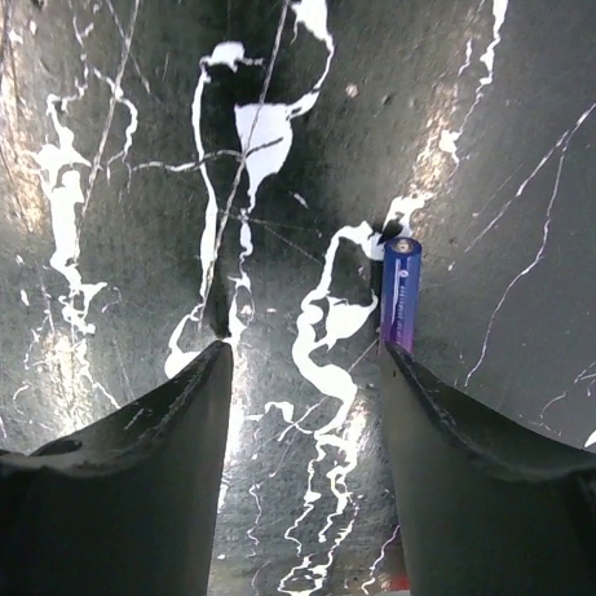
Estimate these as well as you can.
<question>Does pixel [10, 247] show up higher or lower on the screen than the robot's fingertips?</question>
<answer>Higher.</answer>
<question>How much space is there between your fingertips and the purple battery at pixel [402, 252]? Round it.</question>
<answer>Roughly 4 cm.</answer>
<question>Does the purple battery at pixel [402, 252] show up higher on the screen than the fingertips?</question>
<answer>Yes.</answer>
